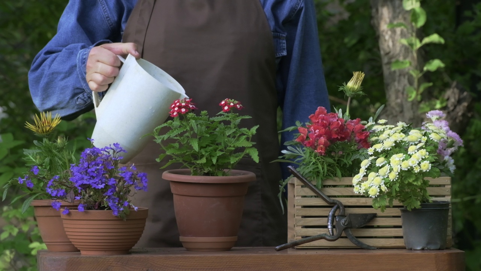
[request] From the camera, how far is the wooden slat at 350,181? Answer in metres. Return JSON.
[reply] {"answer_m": 1.79}
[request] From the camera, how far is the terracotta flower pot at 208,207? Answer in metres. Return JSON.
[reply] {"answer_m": 1.73}
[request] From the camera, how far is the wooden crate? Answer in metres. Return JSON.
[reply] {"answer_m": 1.78}
